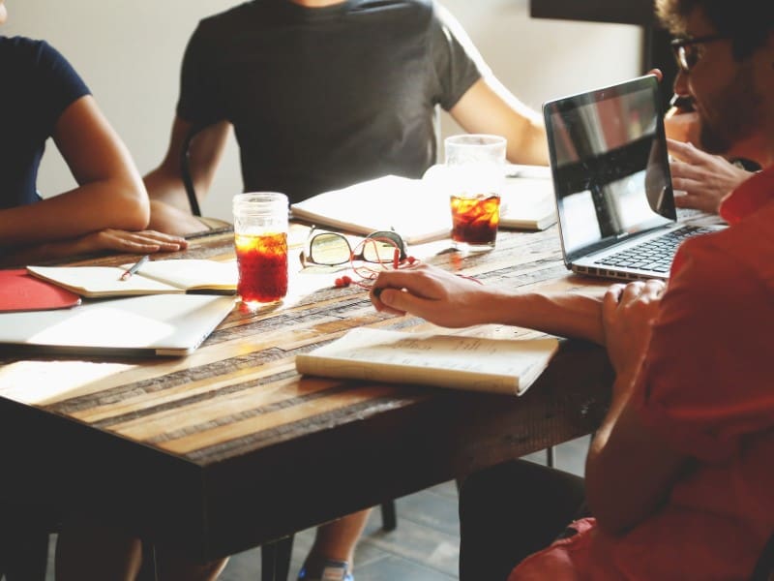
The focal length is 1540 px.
Okay, the glass of iced tea at (x=475, y=189) versus the man in dark gray t-shirt at (x=329, y=121): which one's closer to the camera?
glass of iced tea
What depth would a depth sensor at the camera report for the black-framed glasses at (x=346, y=253) (m)? Number only.
1.96
How far off is the laptop keyboard from whoever took this picture (m)? Number only.
1.96
Of the spot at pixel (x=104, y=421) and the spot at pixel (x=74, y=20), is the latter farther from the camera?
Yes
